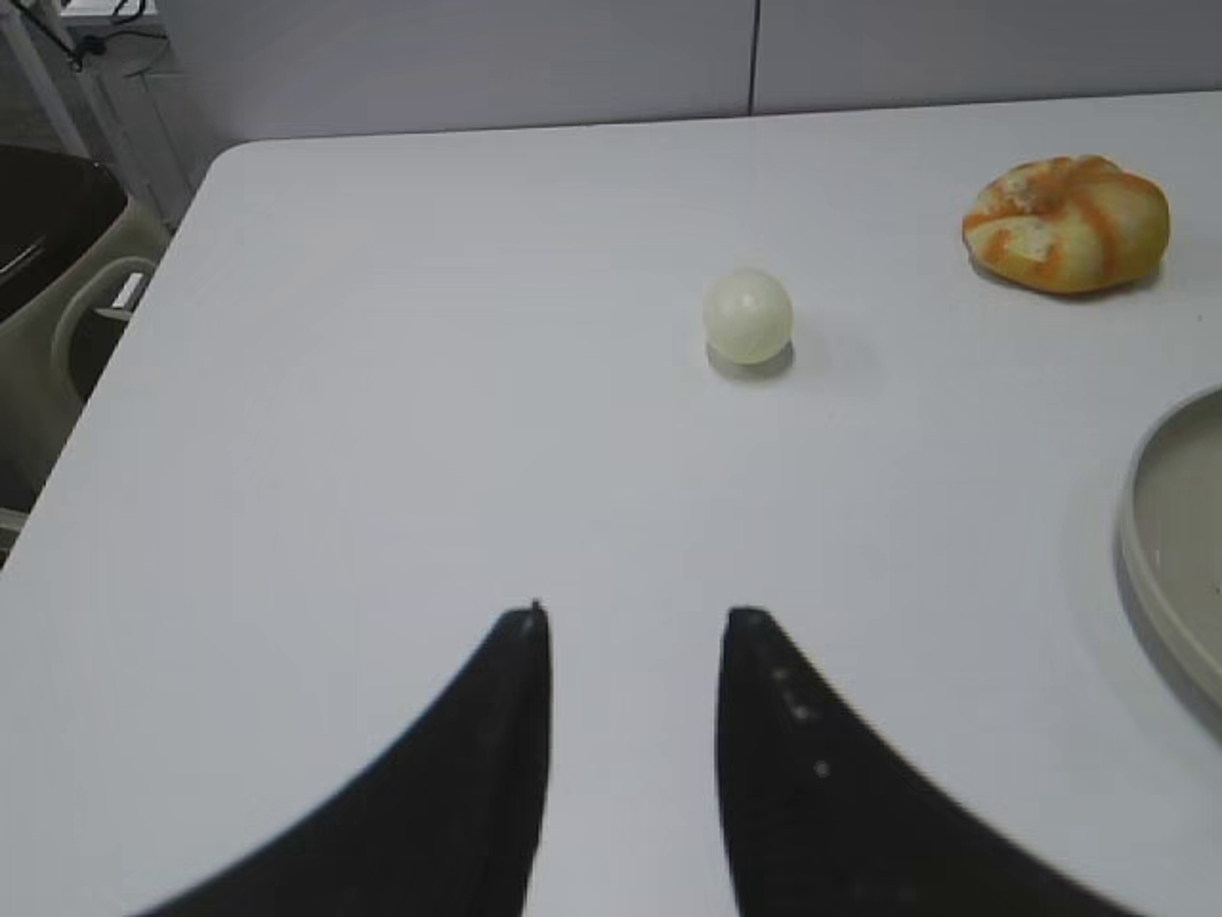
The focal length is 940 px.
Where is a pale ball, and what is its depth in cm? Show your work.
Position in the image: (747, 316)
Opposite edges: (748, 270), (748, 367)
Size in the image = 367 - 270 = 97 px
Real size: about 4.6 cm
Distance from the camera = focal length * real size / size in the image = 940 * 4.6 / 97 = 44.6 cm
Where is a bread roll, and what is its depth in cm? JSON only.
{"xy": [1062, 224], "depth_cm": 47.4}
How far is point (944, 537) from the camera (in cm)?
39.3
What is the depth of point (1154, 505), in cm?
37.9
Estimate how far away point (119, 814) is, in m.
0.341
